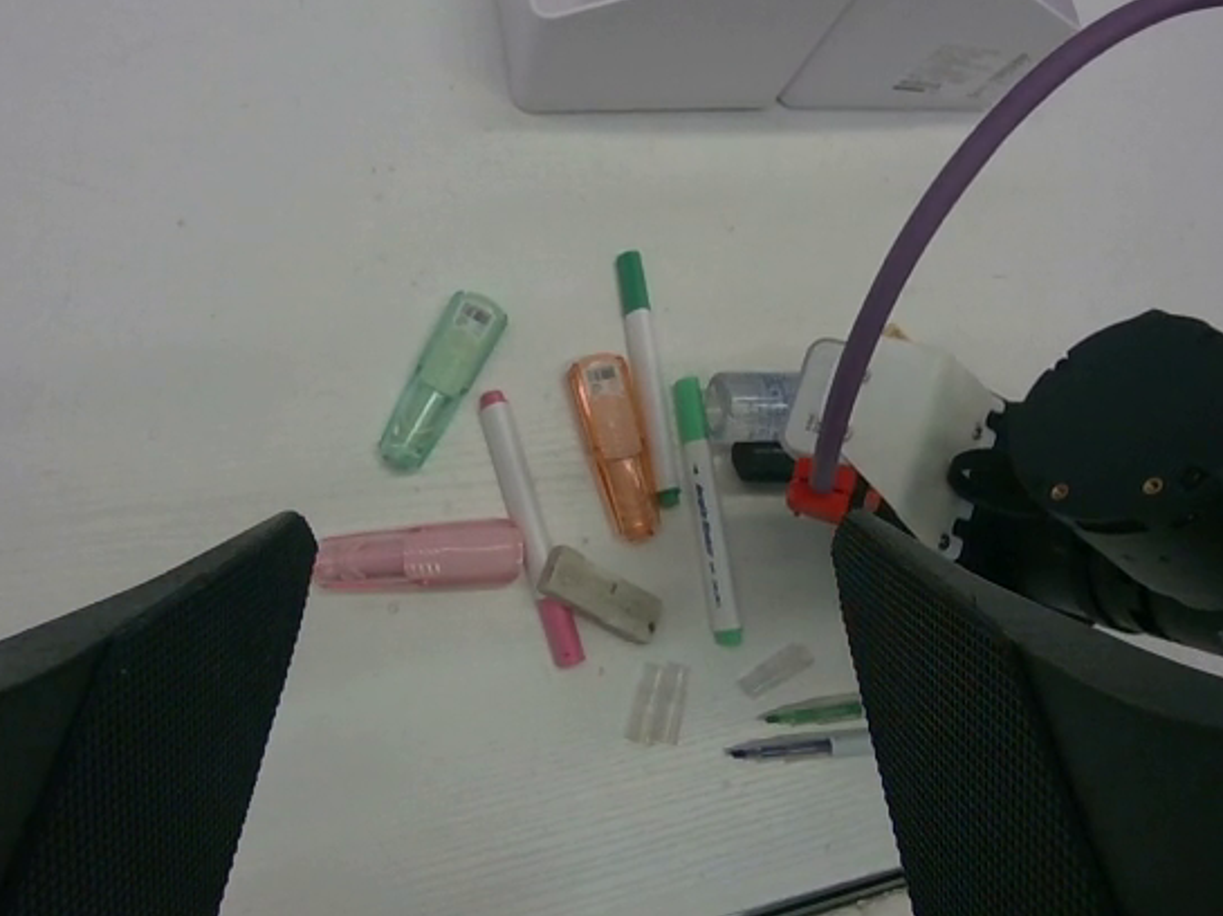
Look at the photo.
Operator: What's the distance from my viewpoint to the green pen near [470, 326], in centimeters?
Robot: around 38.3 centimeters
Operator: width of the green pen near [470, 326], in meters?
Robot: around 0.023 meters
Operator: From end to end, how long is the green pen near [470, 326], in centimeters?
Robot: around 8.4 centimeters
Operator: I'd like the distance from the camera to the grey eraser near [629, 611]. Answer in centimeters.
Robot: around 36.8 centimeters
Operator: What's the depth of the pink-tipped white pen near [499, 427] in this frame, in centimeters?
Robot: around 38.2 centimeters
